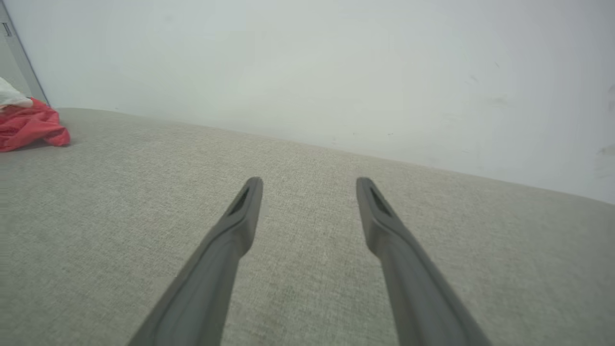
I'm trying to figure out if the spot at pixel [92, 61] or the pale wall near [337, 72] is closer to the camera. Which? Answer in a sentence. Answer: The pale wall near [337, 72] is in front.
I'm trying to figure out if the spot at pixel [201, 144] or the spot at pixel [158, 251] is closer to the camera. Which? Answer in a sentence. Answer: The spot at pixel [158, 251] is in front.
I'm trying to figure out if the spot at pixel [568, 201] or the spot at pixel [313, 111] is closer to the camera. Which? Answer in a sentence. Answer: The spot at pixel [568, 201] is in front.
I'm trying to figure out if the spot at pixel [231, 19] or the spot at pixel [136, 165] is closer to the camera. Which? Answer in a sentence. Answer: The spot at pixel [136, 165] is in front.
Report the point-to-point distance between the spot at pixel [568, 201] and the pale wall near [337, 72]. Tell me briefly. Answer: Estimated: 38.5 cm.
